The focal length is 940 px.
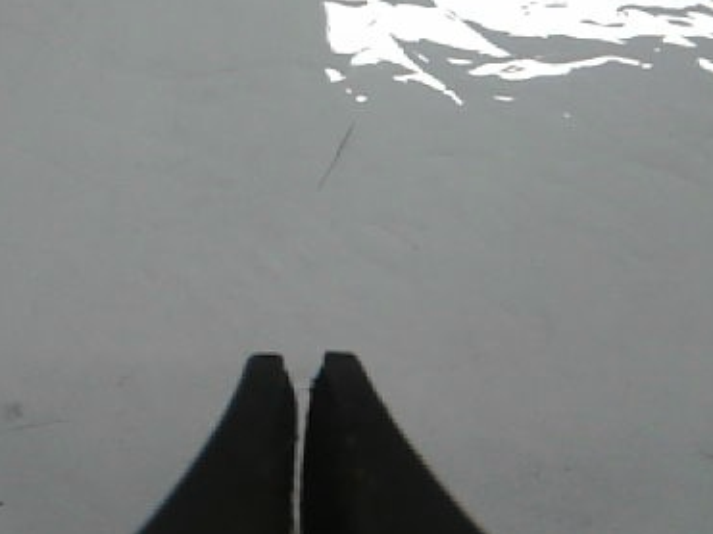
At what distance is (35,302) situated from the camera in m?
0.205

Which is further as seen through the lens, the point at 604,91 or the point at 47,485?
the point at 604,91

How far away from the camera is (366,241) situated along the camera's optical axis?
0.211 m

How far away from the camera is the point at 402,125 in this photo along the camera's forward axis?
21.7 cm

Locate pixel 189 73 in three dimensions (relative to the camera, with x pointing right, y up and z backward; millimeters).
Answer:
(-39, 45, -218)

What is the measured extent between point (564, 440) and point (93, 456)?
97 millimetres

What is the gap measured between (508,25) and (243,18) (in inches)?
2.50

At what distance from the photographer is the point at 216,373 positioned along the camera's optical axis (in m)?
0.204

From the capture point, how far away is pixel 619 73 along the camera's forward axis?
0.221 m

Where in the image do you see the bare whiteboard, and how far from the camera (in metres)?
[72,77], 0.217 metres

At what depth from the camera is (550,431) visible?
0.671ft

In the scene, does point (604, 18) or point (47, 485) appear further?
point (604, 18)

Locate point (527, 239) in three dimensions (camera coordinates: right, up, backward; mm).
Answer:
(38, 6, -212)

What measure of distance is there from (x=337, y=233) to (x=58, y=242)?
62 mm

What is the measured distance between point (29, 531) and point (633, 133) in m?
0.155

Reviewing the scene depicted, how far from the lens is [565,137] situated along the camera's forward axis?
8.57 inches

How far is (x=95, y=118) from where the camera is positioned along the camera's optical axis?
0.215 m
